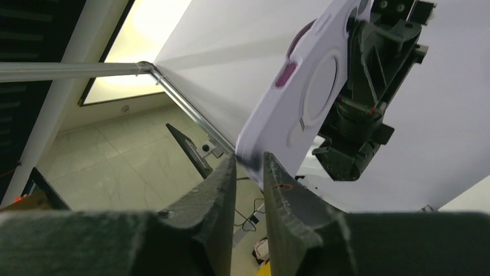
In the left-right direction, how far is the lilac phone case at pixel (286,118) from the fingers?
Approximately 0.8 in to the right.
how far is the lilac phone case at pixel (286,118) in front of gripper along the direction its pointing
1.0 in or so.
